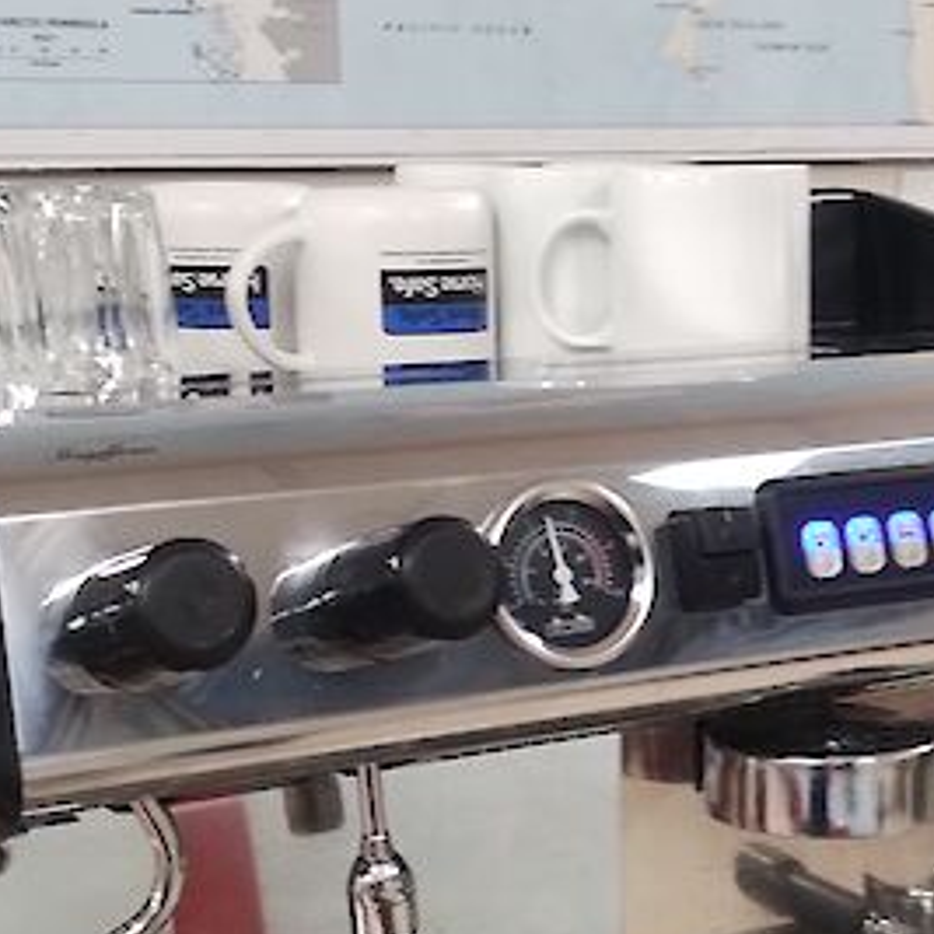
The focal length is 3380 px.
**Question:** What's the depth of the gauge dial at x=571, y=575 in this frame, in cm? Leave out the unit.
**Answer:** 134.0

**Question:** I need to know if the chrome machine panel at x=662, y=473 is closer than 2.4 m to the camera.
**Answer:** yes

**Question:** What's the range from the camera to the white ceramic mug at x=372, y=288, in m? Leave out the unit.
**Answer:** 1.608

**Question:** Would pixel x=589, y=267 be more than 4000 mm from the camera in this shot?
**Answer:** no

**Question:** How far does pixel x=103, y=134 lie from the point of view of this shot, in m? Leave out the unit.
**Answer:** 1.875

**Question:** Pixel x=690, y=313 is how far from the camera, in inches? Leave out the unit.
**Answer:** 64.4

